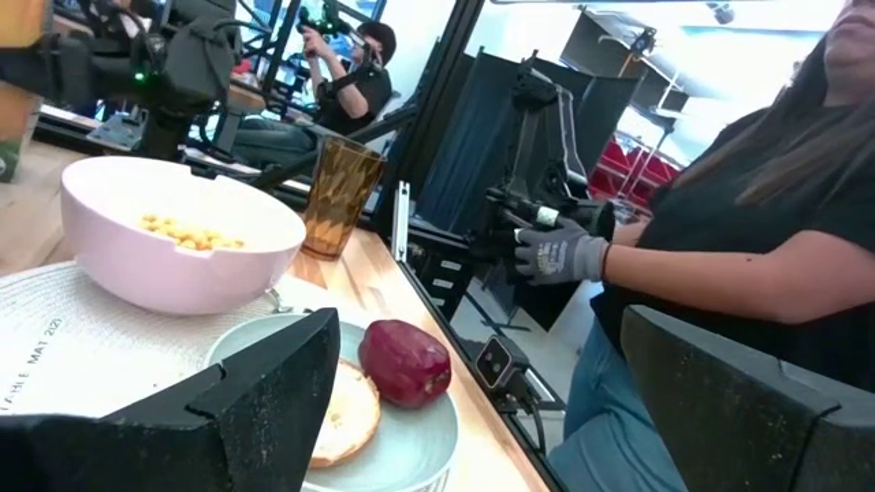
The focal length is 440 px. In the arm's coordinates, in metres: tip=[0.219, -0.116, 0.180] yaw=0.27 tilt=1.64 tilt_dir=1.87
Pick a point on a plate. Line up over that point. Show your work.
Plate: pixel (402, 462)
Where the gripper would land: below the image
Error right in the image ~ 0.041 m
Error up in the image ~ 0.165 m
Image right, in the arm's axes = (cos(yaw), sin(yaw)) = (cos(0.27), sin(0.27)) = (0.964, 0.267)
Image up, in the arm's axes = (-sin(yaw), cos(yaw)) = (-0.267, 0.964)
Move = error right * image right + error up * image up = 0.041 * (0.964, 0.267) + 0.165 * (-0.267, 0.964) = (-0.005, 0.170) m
Target = tip + move = (0.219, -0.116) + (-0.005, 0.170) = (0.214, 0.054) m
Distance to move = sqrt((-0.005)**2 + 0.170**2) = 0.170 m
Lined up already (within 0.02 m)? 0.170 >= 0.02, so no
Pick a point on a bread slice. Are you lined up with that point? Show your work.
Bread slice: pixel (350, 422)
Where the gripper would land: below the image
Error right in the image ~ -0.006 m
Error up in the image ~ 0.158 m
Image right, in the arm's axes = (cos(yaw), sin(yaw)) = (cos(0.27), sin(0.27)) = (0.964, 0.267)
Image up, in the arm's axes = (-sin(yaw), cos(yaw)) = (-0.267, 0.964)
Move = error right * image right + error up * image up = -0.006 * (0.964, 0.267) + 0.158 * (-0.267, 0.964) = (-0.048, 0.151) m
Target = tip + move = (0.219, -0.116) + (-0.048, 0.151) = (0.171, 0.035) m
Distance to move = sqrt((-0.048)**2 + 0.151**2) = 0.158 m
Lined up (within 0.02 m)? 0.158 >= 0.02, so no
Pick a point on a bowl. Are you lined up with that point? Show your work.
Bowl: pixel (171, 279)
Where the gripper would land: below the image
Error right in the image ~ -0.162 m
Error up in the image ~ 0.194 m
Image right, in the arm's axes = (cos(yaw), sin(yaw)) = (cos(0.27), sin(0.27)) = (0.964, 0.267)
Image up, in the arm's axes = (-sin(yaw), cos(yaw)) = (-0.267, 0.964)
Move = error right * image right + error up * image up = -0.162 * (0.964, 0.267) + 0.194 * (-0.267, 0.964) = (-0.208, 0.144) m
Target = tip + move = (0.219, -0.116) + (-0.208, 0.144) = (0.011, 0.028) m
Distance to move = sqrt((-0.208)**2 + 0.144**2) = 0.253 m
Lined up (within 0.02 m)? 0.253 >= 0.02, so no
